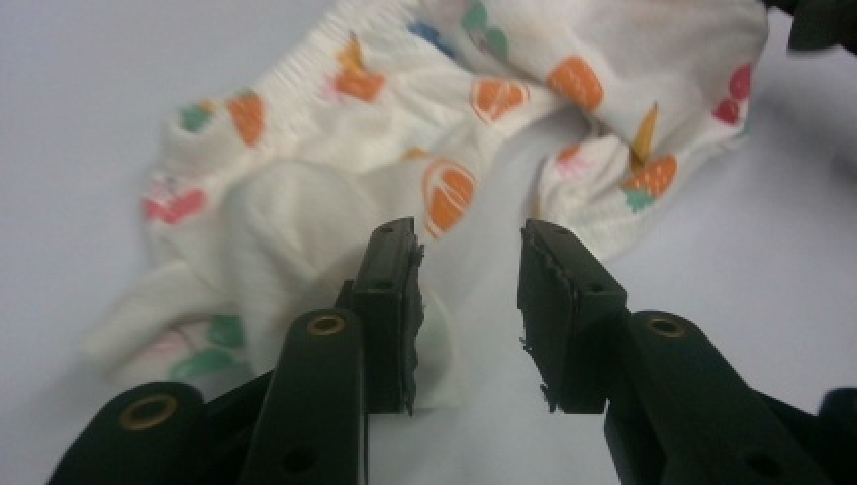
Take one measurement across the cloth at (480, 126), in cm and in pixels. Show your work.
Physical size ≈ 26.5 cm
Opposite edges: (151, 236), (765, 32)
Size in pixels = √((765 − 151)² + (236 − 32)²) = 647 px
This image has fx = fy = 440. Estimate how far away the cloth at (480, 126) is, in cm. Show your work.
Distance = focal length × physical size / size in pixels = 440 × 26.5 / 647 = 18.0 cm
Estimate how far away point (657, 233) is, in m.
0.205
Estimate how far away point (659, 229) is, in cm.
20.6
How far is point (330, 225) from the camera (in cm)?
12.7
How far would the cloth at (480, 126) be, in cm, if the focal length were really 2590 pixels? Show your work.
Distance = focal length × physical size / size in pixels = 2590 × 26.5 / 647 = 106.1 cm
